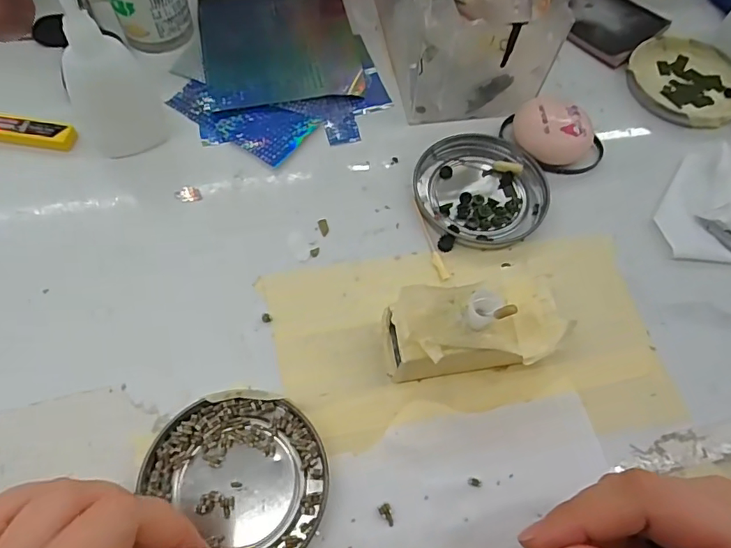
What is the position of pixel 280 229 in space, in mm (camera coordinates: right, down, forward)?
(-49, -25, 298)

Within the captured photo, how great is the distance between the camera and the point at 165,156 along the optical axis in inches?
12.63

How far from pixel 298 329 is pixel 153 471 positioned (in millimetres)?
92

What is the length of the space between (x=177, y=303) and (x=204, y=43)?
0.198m

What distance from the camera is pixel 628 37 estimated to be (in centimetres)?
37.4

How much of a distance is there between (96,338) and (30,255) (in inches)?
2.57

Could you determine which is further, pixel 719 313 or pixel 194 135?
pixel 194 135

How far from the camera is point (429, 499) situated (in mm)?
234

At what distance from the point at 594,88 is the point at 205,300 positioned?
0.298 metres

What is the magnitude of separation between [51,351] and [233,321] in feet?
0.296

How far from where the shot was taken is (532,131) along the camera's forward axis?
31.7 cm

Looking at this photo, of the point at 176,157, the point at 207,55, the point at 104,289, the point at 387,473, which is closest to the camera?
the point at 387,473

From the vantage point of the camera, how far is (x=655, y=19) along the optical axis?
38.8cm

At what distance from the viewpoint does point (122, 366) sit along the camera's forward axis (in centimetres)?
25.9

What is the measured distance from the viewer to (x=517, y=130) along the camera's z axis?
12.76 inches

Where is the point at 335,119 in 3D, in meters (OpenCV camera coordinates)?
(-0.019, -0.100, 0.335)

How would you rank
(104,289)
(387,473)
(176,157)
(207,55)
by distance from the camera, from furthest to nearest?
(207,55)
(176,157)
(104,289)
(387,473)

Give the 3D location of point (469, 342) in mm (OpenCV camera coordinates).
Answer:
(47, 31, 235)

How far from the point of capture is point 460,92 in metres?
0.335

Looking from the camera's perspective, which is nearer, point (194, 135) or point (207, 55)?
point (194, 135)

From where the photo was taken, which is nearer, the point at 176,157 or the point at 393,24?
the point at 176,157

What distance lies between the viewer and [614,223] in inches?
12.04

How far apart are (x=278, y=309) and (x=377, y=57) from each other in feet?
0.666
